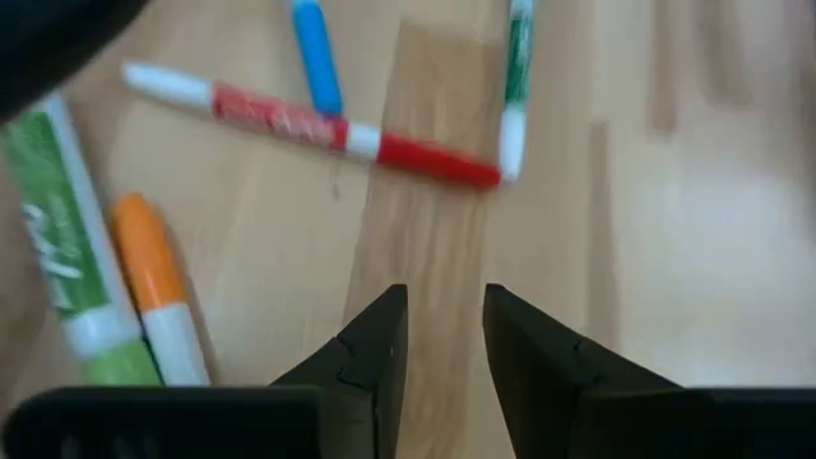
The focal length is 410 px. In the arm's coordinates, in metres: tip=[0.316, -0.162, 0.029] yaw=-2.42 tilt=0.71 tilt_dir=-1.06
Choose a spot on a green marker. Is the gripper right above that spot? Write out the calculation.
Green marker: pixel (38, 138)
Spot straight below the gripper: (421, 323)
Error right in the image ≈ -0.117 m
Error up in the image ≈ 0.047 m
Image right, in the arm's axes = (cos(yaw), sin(yaw)) = (cos(-2.42), sin(-2.42)) = (-0.751, -0.661)
Image up, in the arm's axes = (-sin(yaw), cos(yaw)) = (0.661, -0.751)
Move = error right × image right + error up × image up = -0.117 × (-0.751, -0.661) + 0.047 × (0.661, -0.751) = (0.119, 0.042) m
New position = tip + move = (0.316, -0.162) + (0.119, 0.042) = (0.435, -0.120) m
Distance to move = √(0.119² + 0.042²) = 0.126 m
Lined up (within 0.02 m)? 0.126 ≥ 0.02, so no
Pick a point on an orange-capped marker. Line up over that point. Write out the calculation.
Orange-capped marker: pixel (154, 279)
Spot straight below the gripper: (421, 323)
Error right in the image ≈ -0.083 m
Error up in the image ≈ 0.009 m
Image right, in the arm's axes = (cos(yaw), sin(yaw)) = (cos(-2.42), sin(-2.42)) = (-0.751, -0.661)
Image up, in the arm's axes = (-sin(yaw), cos(yaw)) = (0.661, -0.751)
Move = error right × image right + error up × image up = -0.083 × (-0.751, -0.661) + 0.009 × (0.661, -0.751) = (0.068, 0.048) m
New position = tip + move = (0.316, -0.162) + (0.068, 0.048) = (0.384, -0.114) m
Distance to move = √(0.068² + 0.048²) = 0.083 m
Already lined up (within 0.02 m)? 0.083 ≥ 0.02, so no
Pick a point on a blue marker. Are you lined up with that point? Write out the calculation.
Blue marker: pixel (313, 32)
Spot straight below the gripper: (421, 323)
Error right in the image ≈ -0.044 m
Error up in the image ≈ 0.106 m
Image right, in the arm's axes = (cos(yaw), sin(yaw)) = (cos(-2.42), sin(-2.42)) = (-0.751, -0.661)
Image up, in the arm's axes = (-sin(yaw), cos(yaw)) = (0.661, -0.751)
Move = error right × image right + error up × image up = -0.044 × (-0.751, -0.661) + 0.106 × (0.661, -0.751) = (0.103, -0.051) m
New position = tip + move = (0.316, -0.162) + (0.103, -0.051) = (0.419, -0.213) m
Distance to move = √(0.103² + (-0.051)²) = 0.115 m
Lined up (within 0.02 m)? 0.115 ≥ 0.02, so no
